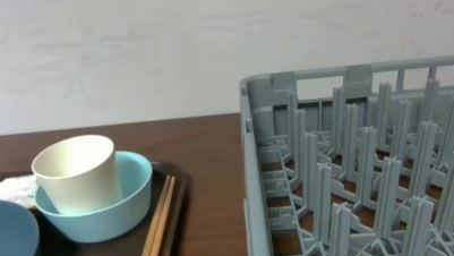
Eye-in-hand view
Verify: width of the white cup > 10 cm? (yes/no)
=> no
